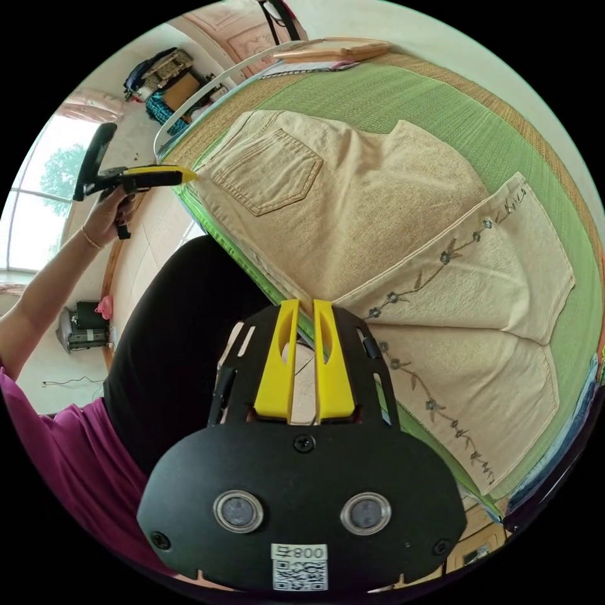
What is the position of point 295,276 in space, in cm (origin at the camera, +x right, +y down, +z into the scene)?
(-1.3, -4.4, 23.8)

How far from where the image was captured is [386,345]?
202mm

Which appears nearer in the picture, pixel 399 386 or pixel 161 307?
pixel 399 386

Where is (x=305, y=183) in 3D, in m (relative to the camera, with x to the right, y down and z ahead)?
(0.000, -0.198, 0.241)

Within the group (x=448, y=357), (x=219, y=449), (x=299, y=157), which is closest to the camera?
(x=219, y=449)

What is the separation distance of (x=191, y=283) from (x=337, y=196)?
0.282 m

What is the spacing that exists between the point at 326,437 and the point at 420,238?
236 millimetres

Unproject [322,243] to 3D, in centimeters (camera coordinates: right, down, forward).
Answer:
(2.4, -8.9, 23.2)

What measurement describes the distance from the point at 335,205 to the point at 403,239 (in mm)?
107

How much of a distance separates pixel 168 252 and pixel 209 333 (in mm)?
1753

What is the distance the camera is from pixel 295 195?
245 mm

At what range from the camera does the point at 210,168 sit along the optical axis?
0.919 ft

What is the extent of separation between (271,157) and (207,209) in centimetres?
15.4

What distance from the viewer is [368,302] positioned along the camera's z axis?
20.6cm

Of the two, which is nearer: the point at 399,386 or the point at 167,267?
the point at 399,386

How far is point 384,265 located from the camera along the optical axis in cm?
20.4

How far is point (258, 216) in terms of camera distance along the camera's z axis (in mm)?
258

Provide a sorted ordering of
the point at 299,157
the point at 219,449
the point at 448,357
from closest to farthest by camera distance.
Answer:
the point at 219,449 < the point at 448,357 < the point at 299,157

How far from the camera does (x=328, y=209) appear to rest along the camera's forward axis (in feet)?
0.761

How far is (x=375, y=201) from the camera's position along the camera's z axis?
207mm

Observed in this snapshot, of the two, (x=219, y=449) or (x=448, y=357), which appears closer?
(x=219, y=449)

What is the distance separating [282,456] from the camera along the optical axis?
0.041 meters

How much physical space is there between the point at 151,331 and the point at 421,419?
43.2 cm
